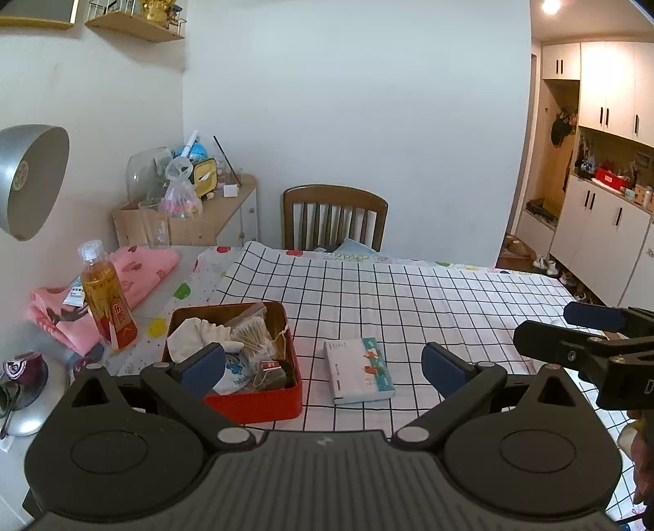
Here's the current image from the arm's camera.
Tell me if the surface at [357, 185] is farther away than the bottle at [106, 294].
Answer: Yep.
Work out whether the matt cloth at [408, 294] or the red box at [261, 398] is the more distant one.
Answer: It would be the matt cloth.
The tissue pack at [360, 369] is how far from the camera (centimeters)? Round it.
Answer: Roughly 43 cm.
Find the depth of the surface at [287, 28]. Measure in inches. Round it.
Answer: The surface at [287, 28] sits about 39 in away.
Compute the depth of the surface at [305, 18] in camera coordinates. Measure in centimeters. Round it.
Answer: It's about 98 cm away.
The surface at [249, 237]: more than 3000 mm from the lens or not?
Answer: Nope.
